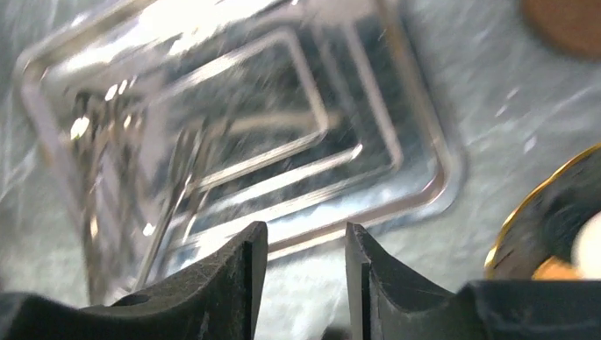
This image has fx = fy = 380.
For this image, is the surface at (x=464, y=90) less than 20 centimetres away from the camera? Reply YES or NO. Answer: NO
